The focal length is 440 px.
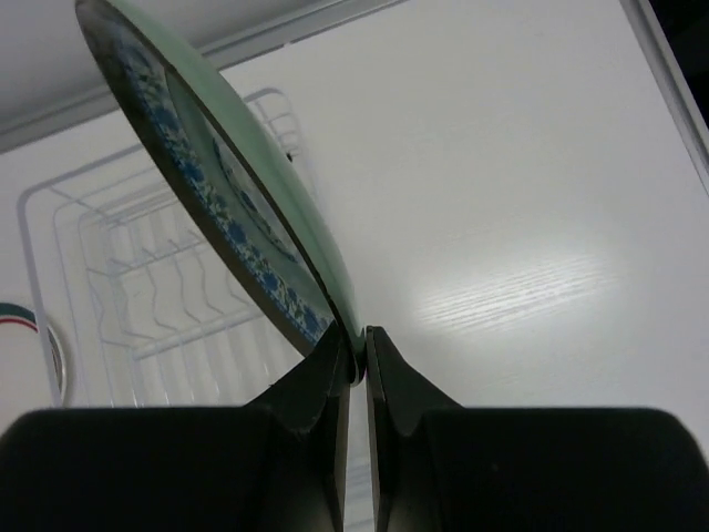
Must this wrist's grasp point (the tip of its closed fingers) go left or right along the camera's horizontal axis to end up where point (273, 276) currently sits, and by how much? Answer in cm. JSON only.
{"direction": "left", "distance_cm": 3.5}

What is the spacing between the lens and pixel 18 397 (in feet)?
1.743

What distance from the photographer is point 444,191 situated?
0.495 m

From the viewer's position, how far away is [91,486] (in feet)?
0.099

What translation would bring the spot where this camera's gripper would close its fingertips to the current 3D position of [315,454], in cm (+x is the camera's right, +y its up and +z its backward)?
(-0.5, -0.8, 7.8)

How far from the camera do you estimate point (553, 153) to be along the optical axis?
1.586 feet

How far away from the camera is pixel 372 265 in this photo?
0.495 meters

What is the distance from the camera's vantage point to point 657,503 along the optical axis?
29 millimetres

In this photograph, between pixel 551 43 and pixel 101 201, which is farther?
pixel 101 201

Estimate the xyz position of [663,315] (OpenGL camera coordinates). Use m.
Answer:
(0.309, -0.045, -0.444)

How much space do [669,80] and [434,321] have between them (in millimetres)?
375

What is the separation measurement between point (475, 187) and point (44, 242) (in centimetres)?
55.0

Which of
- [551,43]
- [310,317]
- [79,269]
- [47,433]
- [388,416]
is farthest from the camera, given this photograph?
[79,269]

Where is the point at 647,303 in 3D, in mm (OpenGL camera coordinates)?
(295, -33, -447)

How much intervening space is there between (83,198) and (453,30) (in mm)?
515

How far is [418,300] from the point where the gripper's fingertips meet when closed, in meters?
0.339

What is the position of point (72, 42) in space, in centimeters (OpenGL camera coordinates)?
(-36.1, 28.5, -53.6)

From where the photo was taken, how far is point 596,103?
48.4cm

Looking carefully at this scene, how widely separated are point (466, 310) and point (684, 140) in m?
0.299

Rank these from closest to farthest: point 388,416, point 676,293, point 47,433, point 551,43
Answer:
point 47,433, point 388,416, point 676,293, point 551,43

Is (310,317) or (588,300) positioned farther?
(588,300)

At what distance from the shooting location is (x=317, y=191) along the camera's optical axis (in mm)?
518

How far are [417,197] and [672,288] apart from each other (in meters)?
0.283

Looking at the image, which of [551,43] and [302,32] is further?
[302,32]

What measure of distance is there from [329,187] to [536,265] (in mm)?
249

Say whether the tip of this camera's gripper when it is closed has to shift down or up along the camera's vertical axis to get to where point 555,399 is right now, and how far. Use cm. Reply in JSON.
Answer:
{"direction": "down", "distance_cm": 11.1}

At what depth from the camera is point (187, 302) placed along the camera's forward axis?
52.2 cm
